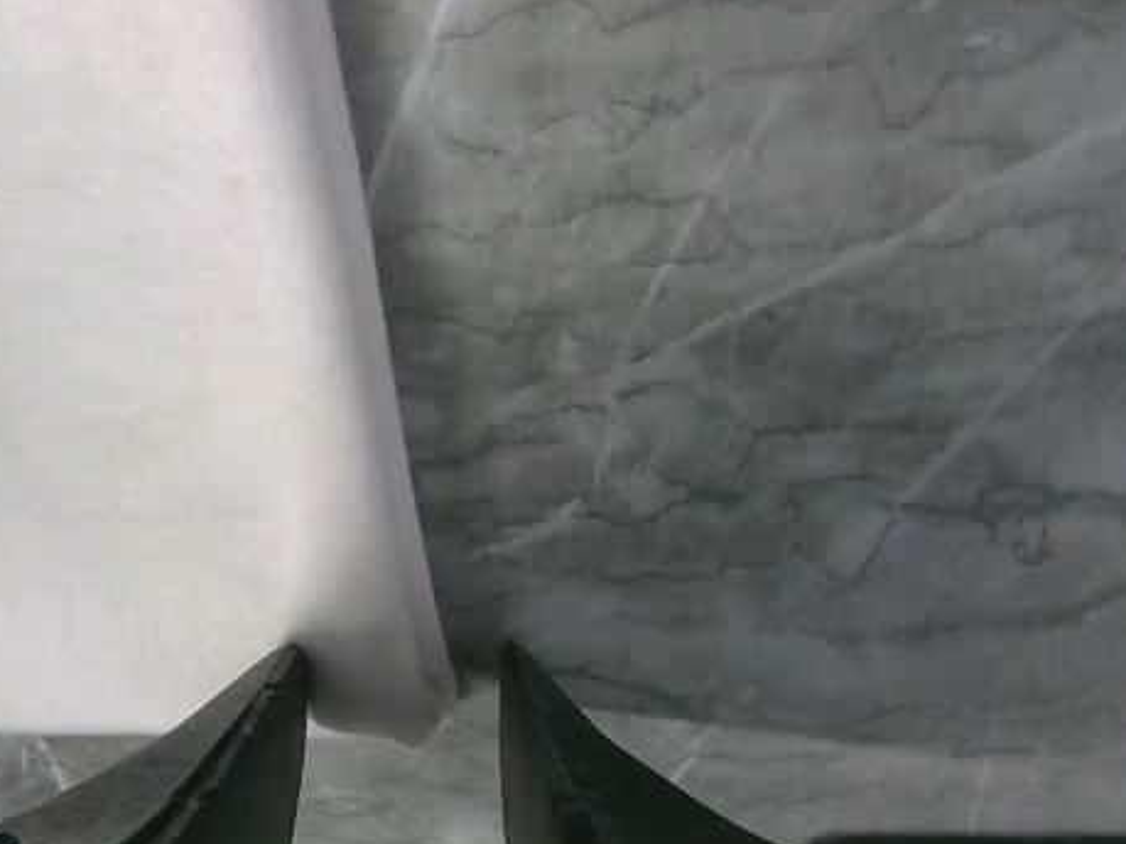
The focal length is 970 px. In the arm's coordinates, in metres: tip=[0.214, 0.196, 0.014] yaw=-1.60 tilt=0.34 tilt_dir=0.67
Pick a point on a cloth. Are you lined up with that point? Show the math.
Cloth: at (13, 403)
Going straight down, the gripper lands at: (400, 677)
Error right in the picture ≈ -0.050 m
Error up in the picture ≈ 0.044 m
Picture right, in the arm's axes = (cos(yaw), sin(yaw)) = (cos(-1.60), sin(-1.60)) = (-0.029, -1.000)
Picture up, in the arm's axes = (-sin(yaw), cos(yaw)) = (1.000, -0.029)
Move = error right · picture right + error up · picture up = -0.050 · (-0.029, -1.000) + 0.044 · (1.000, -0.029) = (0.045, 0.049) m
New position = tip + move = (0.214, 0.196) + (0.045, 0.049) = (0.259, 0.245) m
Length of the move = √(0.045² + 0.049²) = 0.067 m
Lined up (within 0.02 m)? 0.067 ≥ 0.02, so no
